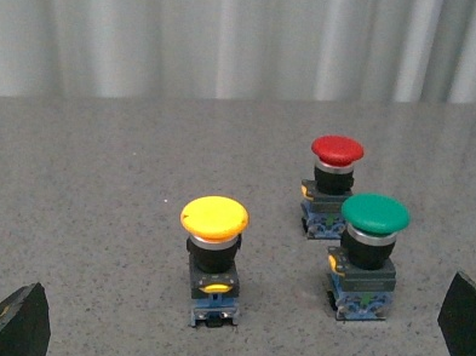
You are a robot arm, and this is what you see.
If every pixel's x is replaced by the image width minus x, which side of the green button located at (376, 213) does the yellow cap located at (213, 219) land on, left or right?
Right
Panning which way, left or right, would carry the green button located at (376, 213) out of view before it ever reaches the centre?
Left
